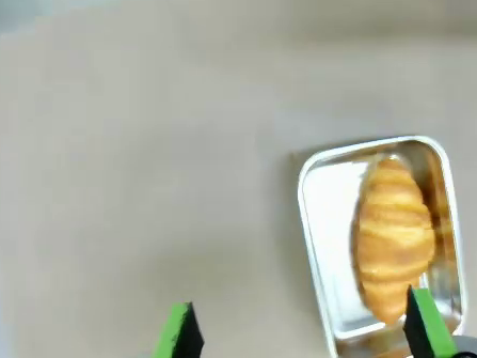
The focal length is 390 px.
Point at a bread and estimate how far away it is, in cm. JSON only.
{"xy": [394, 245], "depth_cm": 31.1}
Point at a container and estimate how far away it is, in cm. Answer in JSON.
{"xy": [368, 347], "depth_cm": 33.9}
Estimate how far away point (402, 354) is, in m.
0.314
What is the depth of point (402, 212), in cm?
31.4
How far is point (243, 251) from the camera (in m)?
0.336
